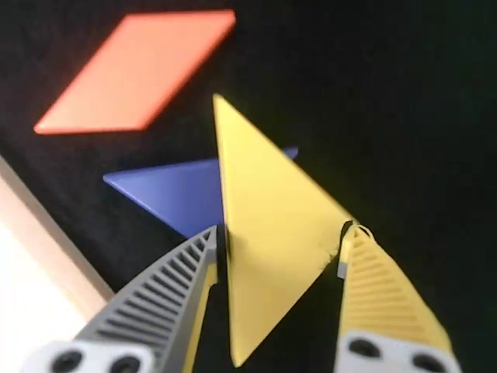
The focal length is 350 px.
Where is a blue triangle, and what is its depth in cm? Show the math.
Location: (175, 194)
Endpoints: (160, 166), (168, 225)
Size in pixels = √((168 − 160)² + (225 − 166)²) = 60 px
Real size ≈ 2.2 cm
Depth = focal length × real size ÷ size in pixels = 350 × 2.2 ÷ 60 = 12.8 cm
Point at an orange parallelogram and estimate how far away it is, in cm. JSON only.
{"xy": [136, 71], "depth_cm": 12.2}
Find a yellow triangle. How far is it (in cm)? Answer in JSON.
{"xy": [264, 256], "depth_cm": 12.6}
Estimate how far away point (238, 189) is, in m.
0.123
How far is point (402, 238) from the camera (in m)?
0.145
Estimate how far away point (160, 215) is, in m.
0.130
